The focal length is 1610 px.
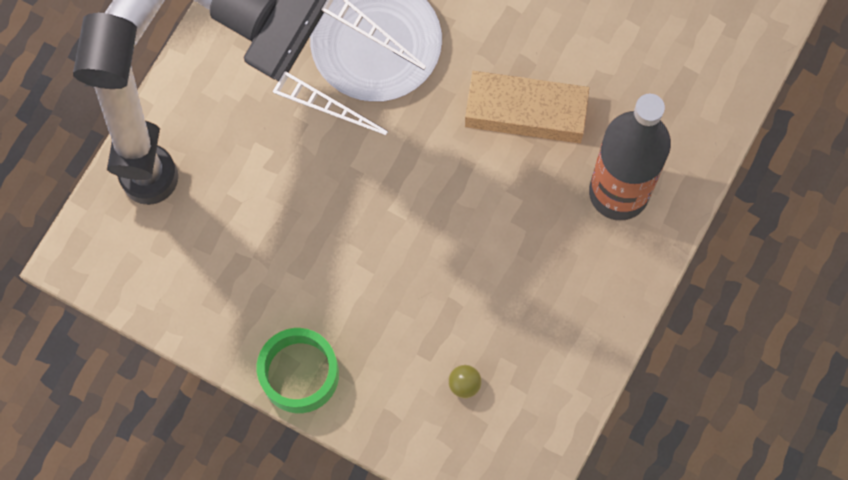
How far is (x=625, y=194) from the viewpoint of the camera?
187.6cm

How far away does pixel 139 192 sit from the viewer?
1.960 m

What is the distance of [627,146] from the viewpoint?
1774mm

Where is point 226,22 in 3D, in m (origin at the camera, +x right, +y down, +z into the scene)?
(-0.200, -0.221, 1.634)

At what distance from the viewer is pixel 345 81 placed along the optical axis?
2.018m

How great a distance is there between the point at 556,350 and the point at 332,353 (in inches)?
10.67

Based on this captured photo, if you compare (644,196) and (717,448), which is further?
(717,448)

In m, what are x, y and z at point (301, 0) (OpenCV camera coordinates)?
(-0.124, -0.242, 1.629)

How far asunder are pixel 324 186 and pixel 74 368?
85.4 centimetres

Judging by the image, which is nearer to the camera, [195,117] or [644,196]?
[644,196]

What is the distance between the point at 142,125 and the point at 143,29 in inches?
7.91

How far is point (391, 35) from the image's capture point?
2045 millimetres

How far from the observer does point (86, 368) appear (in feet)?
8.738

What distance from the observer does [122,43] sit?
157.4cm

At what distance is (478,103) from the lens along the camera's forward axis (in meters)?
1.982

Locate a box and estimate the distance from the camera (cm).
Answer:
(526, 107), 198.0 cm

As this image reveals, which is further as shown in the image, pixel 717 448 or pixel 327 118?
pixel 717 448

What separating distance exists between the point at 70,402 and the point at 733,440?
108.7 centimetres
